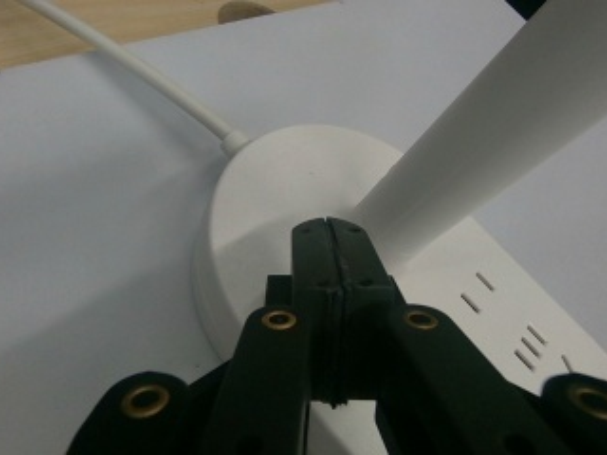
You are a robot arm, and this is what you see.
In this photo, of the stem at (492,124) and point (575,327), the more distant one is point (575,327).
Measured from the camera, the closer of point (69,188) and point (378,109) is point (69,188).
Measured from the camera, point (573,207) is 0.249m away.
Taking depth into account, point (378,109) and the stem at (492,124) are 0.147m apart.
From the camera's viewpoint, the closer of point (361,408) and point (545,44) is point (545,44).
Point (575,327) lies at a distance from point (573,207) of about 0.125m.
